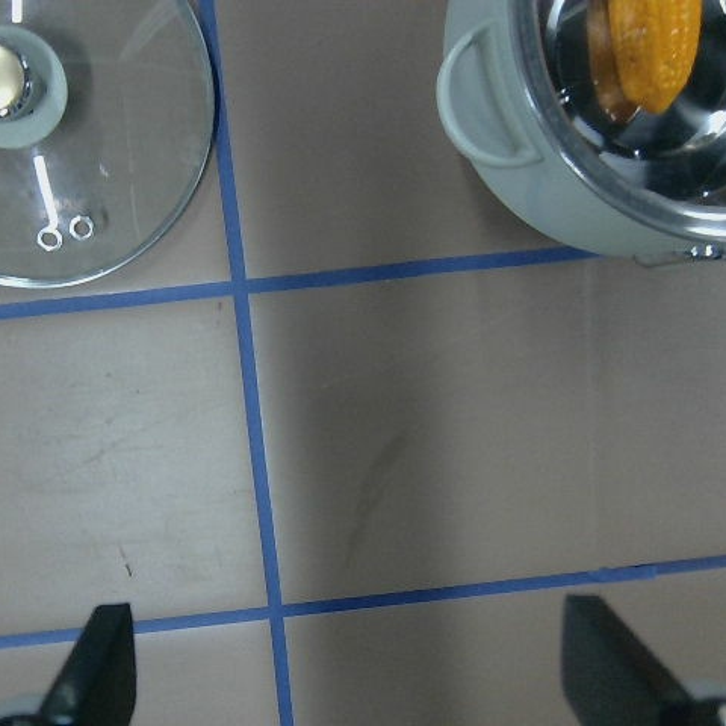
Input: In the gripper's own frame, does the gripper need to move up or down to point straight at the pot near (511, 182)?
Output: Up.
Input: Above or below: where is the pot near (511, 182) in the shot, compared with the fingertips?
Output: Above.
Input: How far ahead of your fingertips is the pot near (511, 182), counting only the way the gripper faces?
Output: Around 23.0 centimeters.
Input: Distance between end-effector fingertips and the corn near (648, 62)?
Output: Around 36.1 centimeters.
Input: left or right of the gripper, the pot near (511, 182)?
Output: Right.
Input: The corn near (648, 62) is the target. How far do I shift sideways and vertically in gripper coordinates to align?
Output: Right: 18.3 centimeters; up: 19.8 centimeters.
